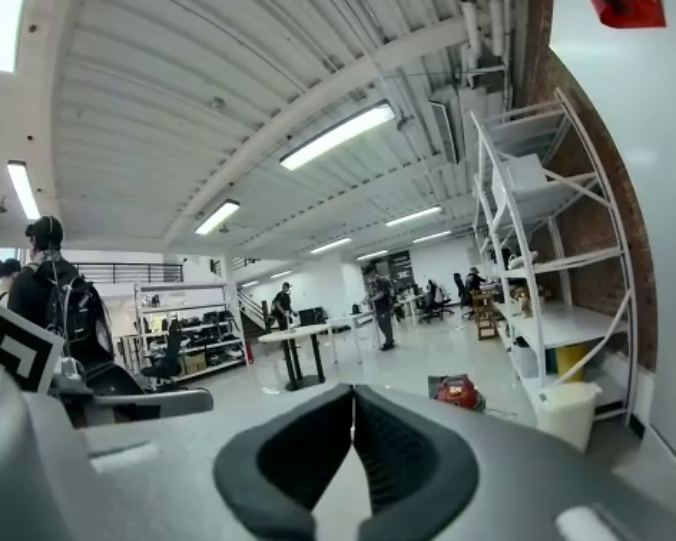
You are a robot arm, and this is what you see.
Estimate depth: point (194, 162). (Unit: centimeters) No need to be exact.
218 centimeters
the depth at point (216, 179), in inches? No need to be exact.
95 inches
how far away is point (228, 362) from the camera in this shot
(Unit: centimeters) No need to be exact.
393 centimeters
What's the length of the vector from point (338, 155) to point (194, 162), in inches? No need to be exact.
71 inches
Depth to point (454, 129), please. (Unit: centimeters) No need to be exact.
200 centimeters
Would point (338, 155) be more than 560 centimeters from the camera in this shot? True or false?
False
